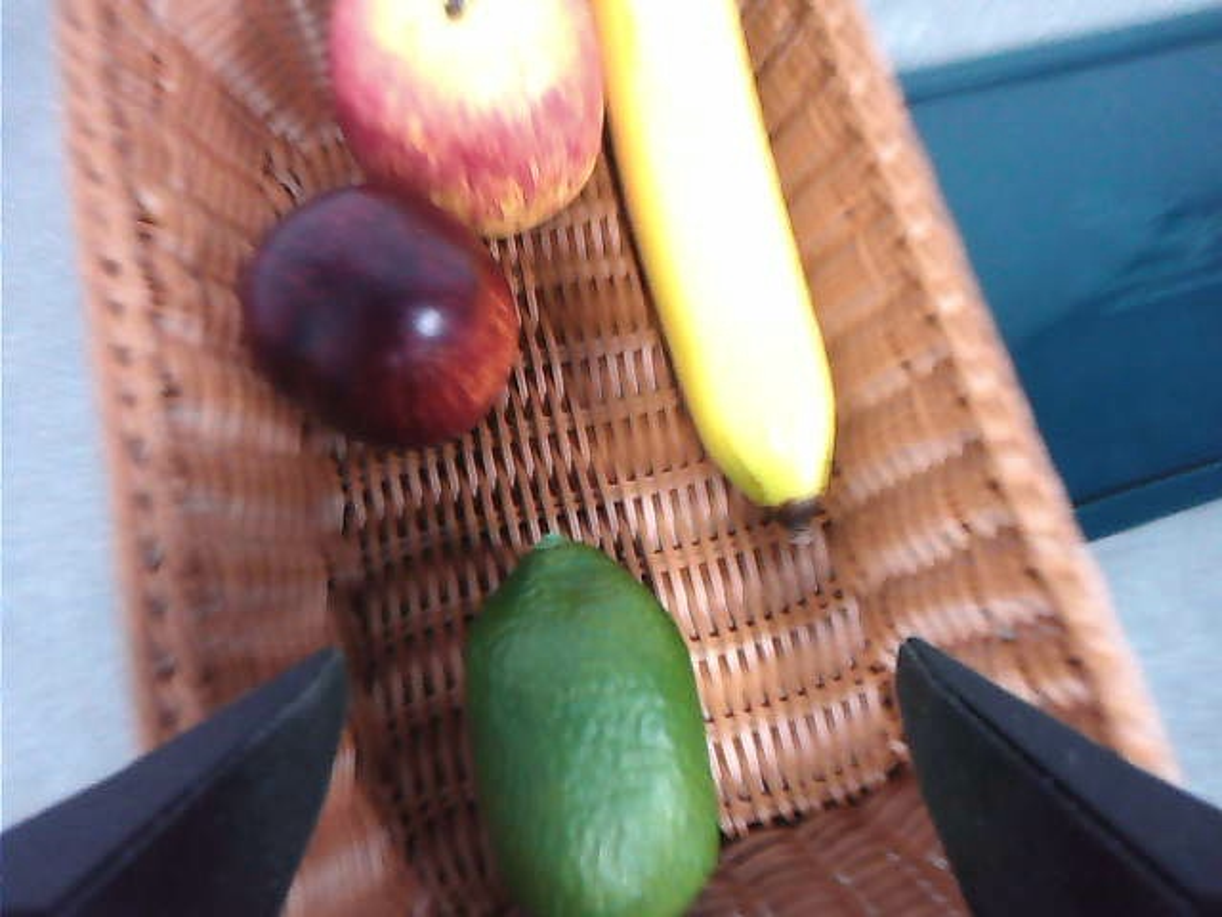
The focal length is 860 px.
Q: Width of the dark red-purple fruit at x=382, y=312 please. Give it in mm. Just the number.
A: 64
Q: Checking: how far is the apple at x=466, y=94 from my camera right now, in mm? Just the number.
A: 202
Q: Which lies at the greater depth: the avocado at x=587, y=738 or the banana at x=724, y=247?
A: banana
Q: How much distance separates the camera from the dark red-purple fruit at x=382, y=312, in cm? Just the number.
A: 19.0
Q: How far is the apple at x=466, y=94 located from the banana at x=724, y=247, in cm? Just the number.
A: 7.2
